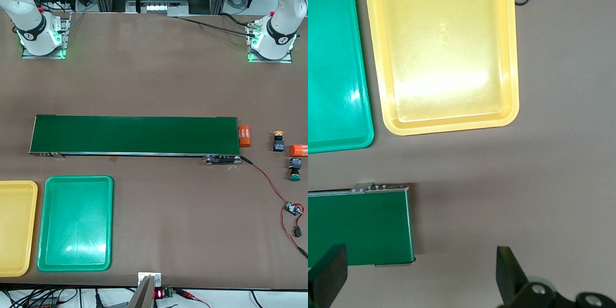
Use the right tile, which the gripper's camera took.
sideways offset the empty yellow tray at (x=442, y=62) vs gripper
Give it in centimeters.

right: 1.8 cm

If the hand keeps moving straight where it points, how far until the fingertips are level with the empty yellow tray at (x=442, y=62), in centimeters?

around 36.5 cm

How far to the left or right of where the gripper is pointing is the long dark-green conveyor belt at (x=318, y=227), in centimeters?

left: 22.6 cm

What advance is still needed to bring the fingertips level with the long dark-green conveyor belt at (x=318, y=227), in centimeters?

around 32.4 cm

